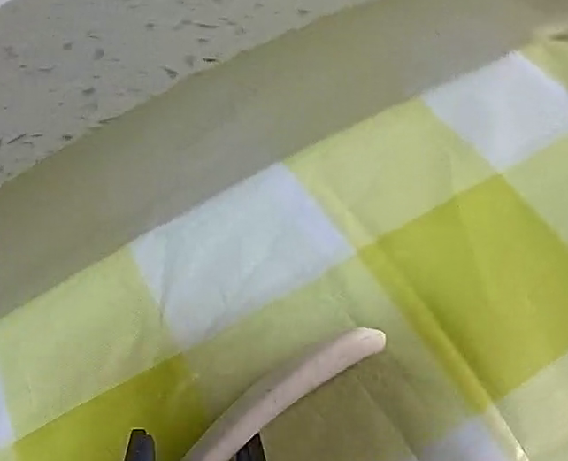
The camera sees the surface at 289,12 at a depth of 118 millimeters.
The camera is separated from the surface at 263,55 by 142 millimeters.
In this photo, of the surface at 118,335 and the surface at 538,52, the one closer to the camera is the surface at 118,335.
Taking depth into account, the surface at 538,52 and the surface at 385,312 are 137 millimeters apart.
